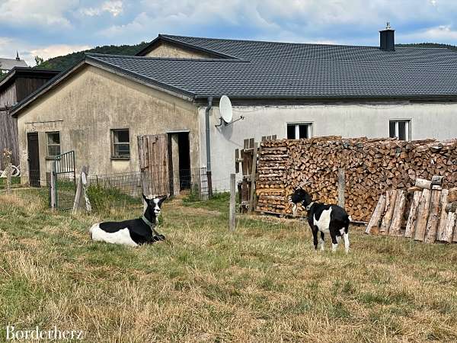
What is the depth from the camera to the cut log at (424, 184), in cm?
1178.5
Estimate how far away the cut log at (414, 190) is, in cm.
1194.1
